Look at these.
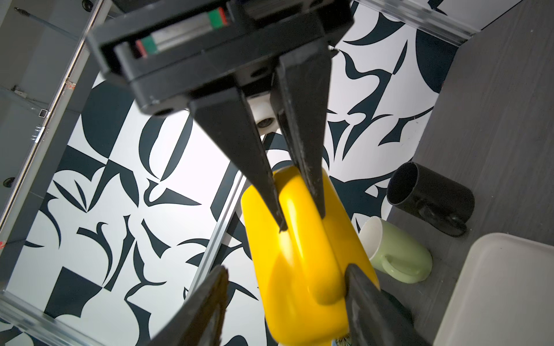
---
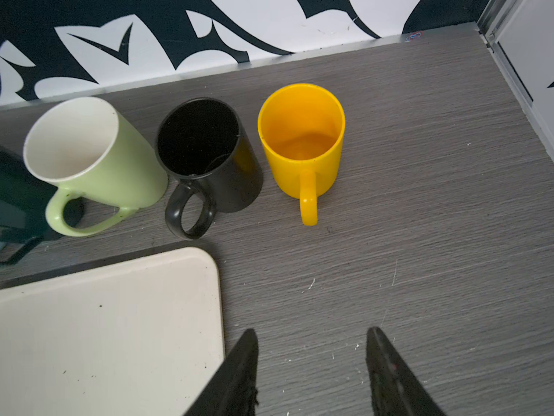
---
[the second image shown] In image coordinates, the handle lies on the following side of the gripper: left.
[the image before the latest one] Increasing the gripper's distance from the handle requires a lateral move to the left.
